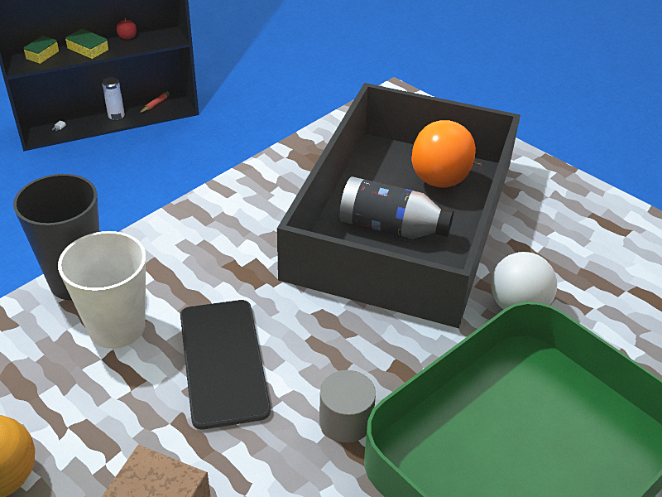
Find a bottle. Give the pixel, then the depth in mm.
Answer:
(392, 209), 923 mm

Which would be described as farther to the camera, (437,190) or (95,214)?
(437,190)

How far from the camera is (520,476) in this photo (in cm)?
72.9

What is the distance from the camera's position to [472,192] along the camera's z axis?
3.346ft

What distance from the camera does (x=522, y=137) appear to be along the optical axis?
2.750m

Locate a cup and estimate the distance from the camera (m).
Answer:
(55, 207), 0.863 m

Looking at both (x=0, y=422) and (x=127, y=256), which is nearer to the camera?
(x=0, y=422)

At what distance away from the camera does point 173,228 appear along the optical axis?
3.154 ft

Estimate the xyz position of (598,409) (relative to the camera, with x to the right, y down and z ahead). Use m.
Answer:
(0.251, 0.151, 0.784)

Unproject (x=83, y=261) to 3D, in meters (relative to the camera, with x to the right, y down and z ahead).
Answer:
(-0.242, 0.013, 0.815)

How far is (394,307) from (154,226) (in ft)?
0.977

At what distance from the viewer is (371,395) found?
0.740 metres

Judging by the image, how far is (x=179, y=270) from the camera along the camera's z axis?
0.911 metres

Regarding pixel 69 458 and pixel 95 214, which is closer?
pixel 69 458

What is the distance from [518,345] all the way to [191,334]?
0.328 metres

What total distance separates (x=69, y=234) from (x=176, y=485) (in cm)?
29.3

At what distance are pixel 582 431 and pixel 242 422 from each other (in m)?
0.311

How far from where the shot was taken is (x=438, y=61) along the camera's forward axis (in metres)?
3.093

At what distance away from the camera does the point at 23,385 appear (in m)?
0.791
